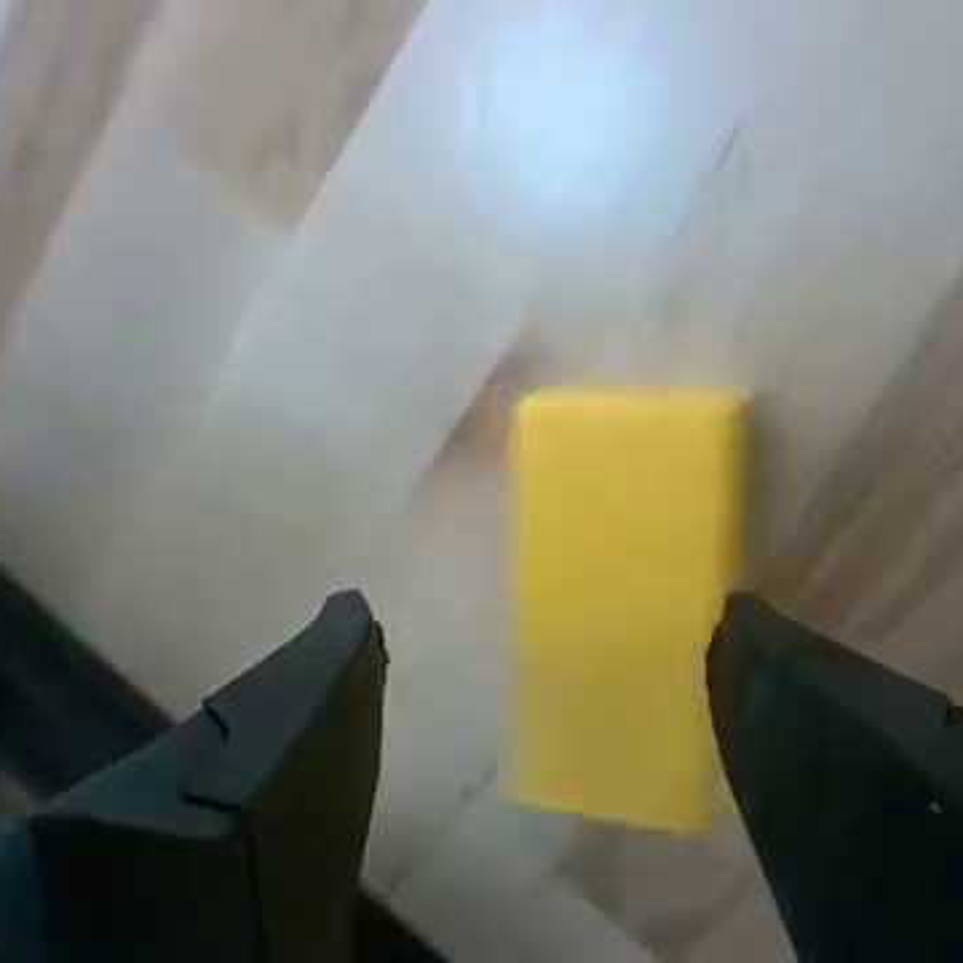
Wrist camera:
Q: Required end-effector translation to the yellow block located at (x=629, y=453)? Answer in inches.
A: 0.5 inches right, 0.7 inches up, 0.9 inches forward
